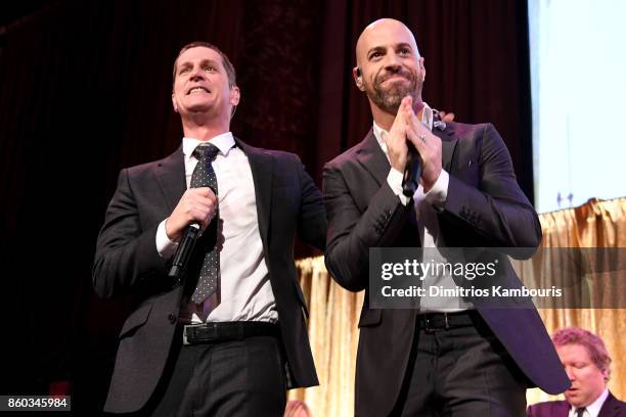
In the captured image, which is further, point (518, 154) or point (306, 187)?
point (518, 154)

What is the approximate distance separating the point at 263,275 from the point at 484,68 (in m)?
2.99

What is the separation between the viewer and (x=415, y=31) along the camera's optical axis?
4926 mm

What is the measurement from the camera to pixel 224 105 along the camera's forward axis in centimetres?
232

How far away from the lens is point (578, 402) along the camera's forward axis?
364 centimetres

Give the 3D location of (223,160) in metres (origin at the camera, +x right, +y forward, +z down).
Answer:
(-0.26, 2.20, -0.14)

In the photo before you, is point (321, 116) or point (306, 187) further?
point (321, 116)

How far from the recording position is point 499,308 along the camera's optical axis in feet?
5.61

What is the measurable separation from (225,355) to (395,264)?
0.47 metres

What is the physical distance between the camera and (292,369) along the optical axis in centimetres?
191

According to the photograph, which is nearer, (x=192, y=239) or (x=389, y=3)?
(x=192, y=239)

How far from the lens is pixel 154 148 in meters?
6.22

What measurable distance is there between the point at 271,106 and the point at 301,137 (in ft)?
1.05

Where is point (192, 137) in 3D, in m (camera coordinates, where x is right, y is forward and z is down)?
(-0.36, 2.31, -0.21)

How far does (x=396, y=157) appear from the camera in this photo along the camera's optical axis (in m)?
1.72

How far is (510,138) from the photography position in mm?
4305

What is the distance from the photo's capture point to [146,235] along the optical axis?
6.44 feet

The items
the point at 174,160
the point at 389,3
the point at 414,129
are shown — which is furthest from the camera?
the point at 389,3

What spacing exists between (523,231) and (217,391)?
2.67 feet

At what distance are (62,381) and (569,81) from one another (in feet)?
12.4

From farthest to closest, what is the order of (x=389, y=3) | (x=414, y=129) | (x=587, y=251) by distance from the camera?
(x=389, y=3), (x=587, y=251), (x=414, y=129)

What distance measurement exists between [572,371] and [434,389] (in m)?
2.25

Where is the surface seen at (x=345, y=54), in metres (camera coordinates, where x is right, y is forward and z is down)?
(0.23, 5.50, -1.11)
